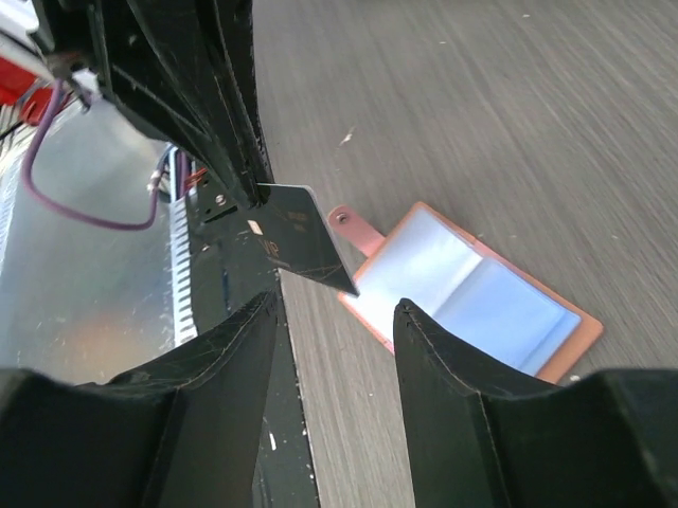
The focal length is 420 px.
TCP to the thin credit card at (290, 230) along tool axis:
4.6 cm
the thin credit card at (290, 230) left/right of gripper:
Left
